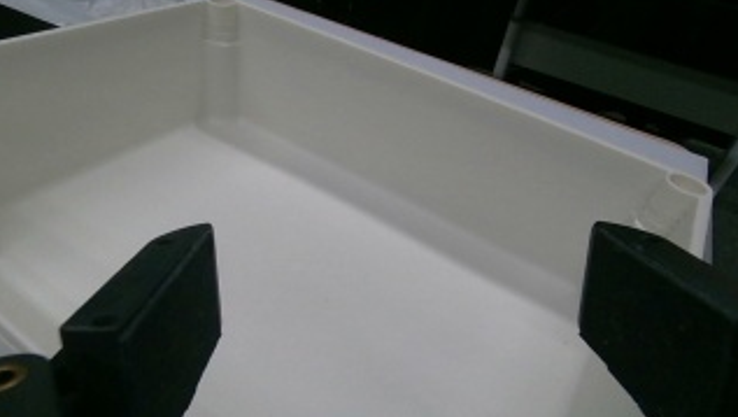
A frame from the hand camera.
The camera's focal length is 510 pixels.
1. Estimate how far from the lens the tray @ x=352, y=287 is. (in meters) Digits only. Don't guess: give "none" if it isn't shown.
0.250
